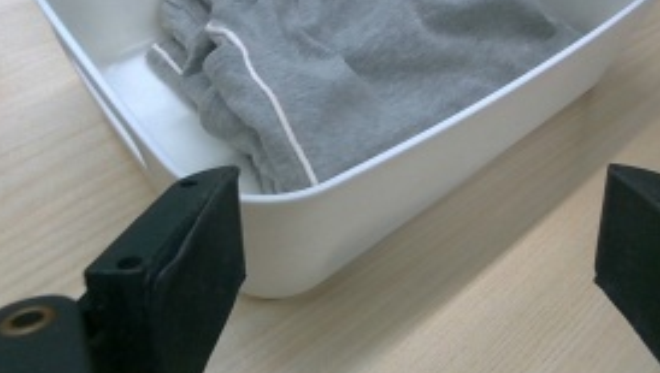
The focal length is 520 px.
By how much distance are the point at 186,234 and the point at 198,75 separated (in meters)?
0.20

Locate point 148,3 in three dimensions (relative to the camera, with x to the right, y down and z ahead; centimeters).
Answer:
(-9.9, -10.1, 29.3)

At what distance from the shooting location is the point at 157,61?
29.5cm

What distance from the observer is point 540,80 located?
189 mm

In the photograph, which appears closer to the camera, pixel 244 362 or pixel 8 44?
pixel 244 362

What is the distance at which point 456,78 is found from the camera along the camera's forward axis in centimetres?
28.7

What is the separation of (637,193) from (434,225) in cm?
17.2

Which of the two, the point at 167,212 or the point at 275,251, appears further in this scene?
the point at 275,251

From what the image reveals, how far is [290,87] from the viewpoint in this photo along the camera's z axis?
21.3 centimetres

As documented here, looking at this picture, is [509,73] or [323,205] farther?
[509,73]

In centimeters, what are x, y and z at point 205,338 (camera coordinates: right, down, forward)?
(-1.9, 2.4, 8.6)

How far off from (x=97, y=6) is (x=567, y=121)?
0.27 meters

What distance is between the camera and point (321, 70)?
23.4 cm

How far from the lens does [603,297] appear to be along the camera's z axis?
235mm

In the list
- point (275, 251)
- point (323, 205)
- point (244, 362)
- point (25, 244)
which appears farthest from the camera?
point (25, 244)

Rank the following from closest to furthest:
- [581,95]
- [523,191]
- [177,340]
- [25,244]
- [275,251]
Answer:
[177,340] → [275,251] → [25,244] → [523,191] → [581,95]

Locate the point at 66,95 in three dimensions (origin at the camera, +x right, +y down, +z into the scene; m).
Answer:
(-0.139, -0.049, 0.289)

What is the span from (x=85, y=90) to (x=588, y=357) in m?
0.28

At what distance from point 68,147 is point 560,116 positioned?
10.49 inches

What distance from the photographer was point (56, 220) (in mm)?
248

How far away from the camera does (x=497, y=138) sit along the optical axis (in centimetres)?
22.7

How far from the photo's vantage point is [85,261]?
23.8 centimetres

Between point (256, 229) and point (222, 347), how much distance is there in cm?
8.0
